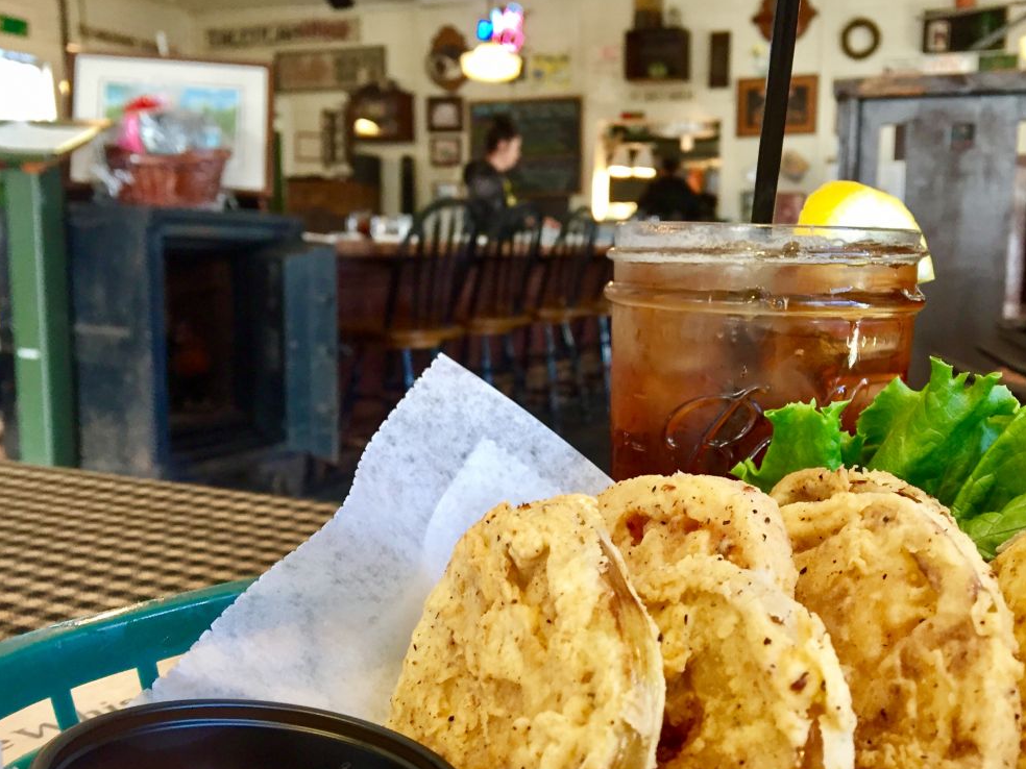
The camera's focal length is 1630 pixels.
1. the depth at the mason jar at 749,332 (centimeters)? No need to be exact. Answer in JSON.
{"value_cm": 47}
